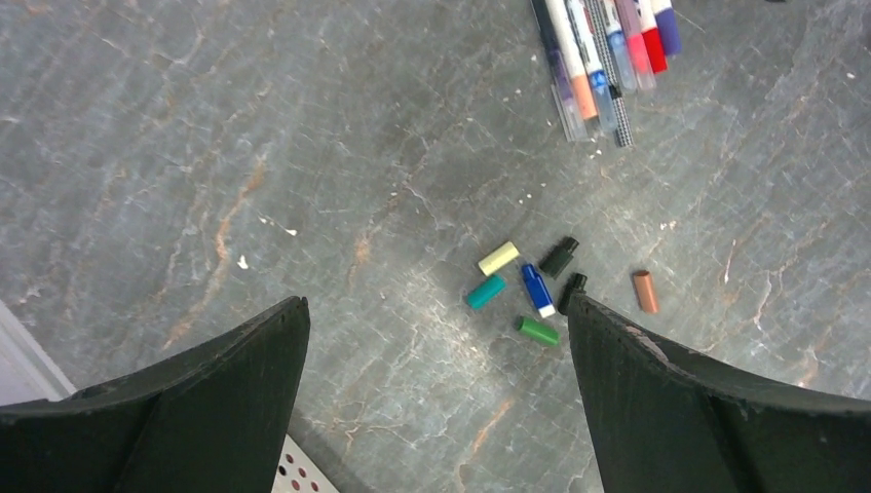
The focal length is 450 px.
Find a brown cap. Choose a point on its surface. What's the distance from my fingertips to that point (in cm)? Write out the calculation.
Where the fingertips would meet: pixel (436, 303), depth ~ 14.9 cm
Brown cap: pixel (642, 279), depth ~ 33.1 cm
Forward = object depth - fingertip depth = 33.1 - 14.9 = 18.2 cm
Right of the fingertips ~ 15.1 cm
Down from the fingertips ~ 0.5 cm
Total distance = sqrt(forward**2 + right**2 + down**2) = sqrt(18.2**2 + 15.1**2 + 0.5**2) = 23.7 cm
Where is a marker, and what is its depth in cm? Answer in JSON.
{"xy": [588, 113], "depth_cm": 32.0}
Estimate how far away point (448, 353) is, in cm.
35.3
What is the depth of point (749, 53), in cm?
31.9
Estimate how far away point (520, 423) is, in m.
0.357
